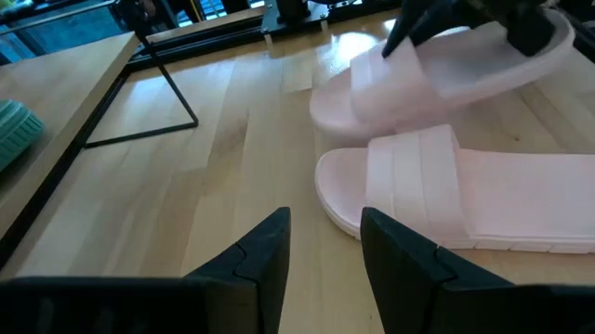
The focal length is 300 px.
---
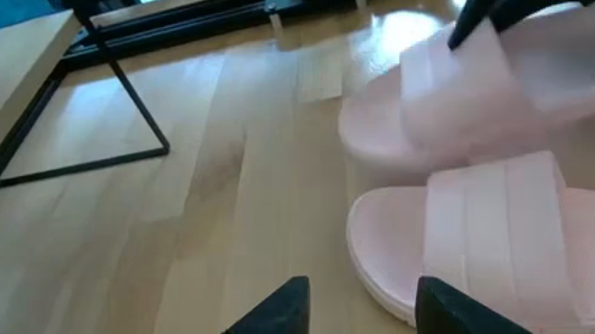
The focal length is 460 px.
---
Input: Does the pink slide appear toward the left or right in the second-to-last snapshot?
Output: right
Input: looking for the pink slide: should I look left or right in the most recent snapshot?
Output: right
